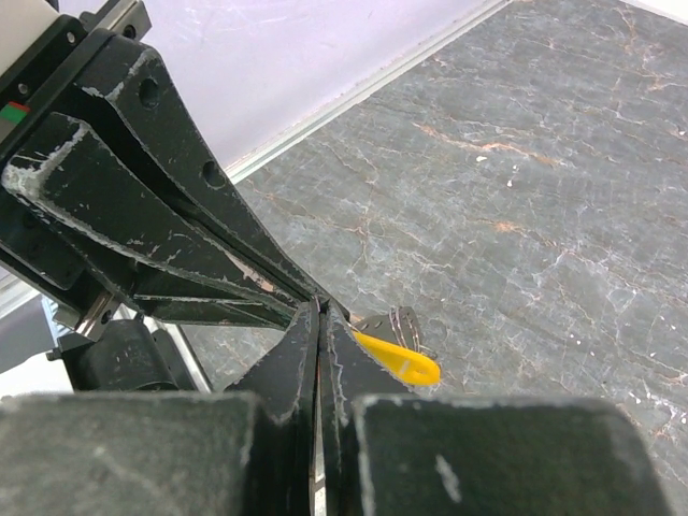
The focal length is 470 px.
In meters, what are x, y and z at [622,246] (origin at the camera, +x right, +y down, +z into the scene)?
(0.263, -0.011, 0.448)

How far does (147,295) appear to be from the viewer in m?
0.164

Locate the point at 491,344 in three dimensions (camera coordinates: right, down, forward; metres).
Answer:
(0.132, 0.078, 0.423)

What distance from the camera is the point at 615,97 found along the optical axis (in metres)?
0.545

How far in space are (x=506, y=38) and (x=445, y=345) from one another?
446mm

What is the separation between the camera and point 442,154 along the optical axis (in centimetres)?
54.8

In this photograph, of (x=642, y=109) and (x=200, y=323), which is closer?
(x=200, y=323)

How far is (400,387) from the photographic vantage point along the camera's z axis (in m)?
0.082

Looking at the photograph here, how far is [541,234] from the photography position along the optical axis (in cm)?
47.1

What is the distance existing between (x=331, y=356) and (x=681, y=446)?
1.262 feet

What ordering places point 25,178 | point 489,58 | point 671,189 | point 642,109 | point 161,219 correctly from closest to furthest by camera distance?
point 25,178
point 161,219
point 671,189
point 642,109
point 489,58

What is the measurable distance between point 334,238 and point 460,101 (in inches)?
9.63

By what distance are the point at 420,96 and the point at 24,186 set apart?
0.568 m

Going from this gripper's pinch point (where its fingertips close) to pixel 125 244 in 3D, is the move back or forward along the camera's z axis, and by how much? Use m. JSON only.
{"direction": "back", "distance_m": 0.028}

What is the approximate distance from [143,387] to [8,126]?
9.90 inches

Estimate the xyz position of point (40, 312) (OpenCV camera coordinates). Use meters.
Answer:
(-0.360, 0.064, 0.532)

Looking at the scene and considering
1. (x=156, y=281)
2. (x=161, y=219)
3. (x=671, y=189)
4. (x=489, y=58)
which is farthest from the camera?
(x=489, y=58)

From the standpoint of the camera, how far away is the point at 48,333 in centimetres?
51.5

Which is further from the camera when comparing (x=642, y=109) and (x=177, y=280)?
(x=642, y=109)

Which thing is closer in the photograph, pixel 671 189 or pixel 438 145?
pixel 671 189

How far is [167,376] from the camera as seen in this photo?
333 mm

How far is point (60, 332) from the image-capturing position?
51.1 cm

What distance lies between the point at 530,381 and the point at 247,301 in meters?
0.316

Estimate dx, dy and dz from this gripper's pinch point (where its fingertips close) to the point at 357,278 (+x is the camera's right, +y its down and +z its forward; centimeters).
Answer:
(2.1, 0.4, 33.3)

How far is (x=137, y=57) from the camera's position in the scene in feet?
0.373

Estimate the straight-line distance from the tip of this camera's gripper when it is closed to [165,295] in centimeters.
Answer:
5.9

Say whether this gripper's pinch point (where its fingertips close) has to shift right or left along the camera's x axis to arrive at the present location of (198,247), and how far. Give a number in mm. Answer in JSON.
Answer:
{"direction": "left", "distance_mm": 36}
